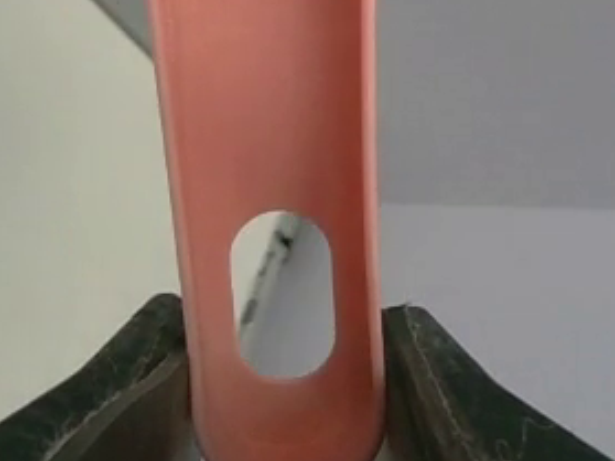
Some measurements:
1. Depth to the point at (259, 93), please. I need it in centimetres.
11.7 centimetres
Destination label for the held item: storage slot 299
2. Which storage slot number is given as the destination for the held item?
The destination is storage slot 299.
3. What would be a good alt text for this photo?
A salmon-coloured handle-like object with an oval hole sits between two dark gripper fingers against a pale background.
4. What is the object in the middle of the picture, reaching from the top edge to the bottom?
It is a long reddish-orange piece, perhaps a handle, with a rounded oval hole through it.
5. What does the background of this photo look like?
The background is made up of plain, blurry, pale white and grey surfaces.
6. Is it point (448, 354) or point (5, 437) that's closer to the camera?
point (5, 437)
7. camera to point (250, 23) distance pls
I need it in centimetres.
11.5 centimetres
